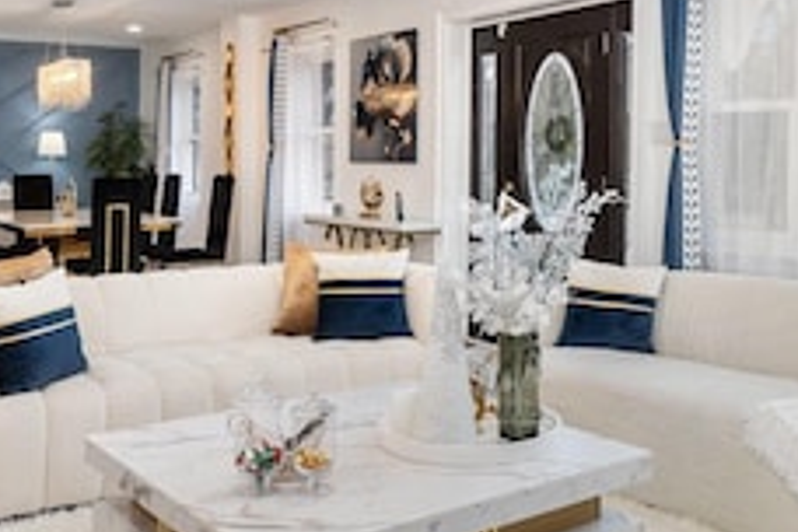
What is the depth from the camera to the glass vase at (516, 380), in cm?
280.9
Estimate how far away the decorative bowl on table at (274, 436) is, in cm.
248.6
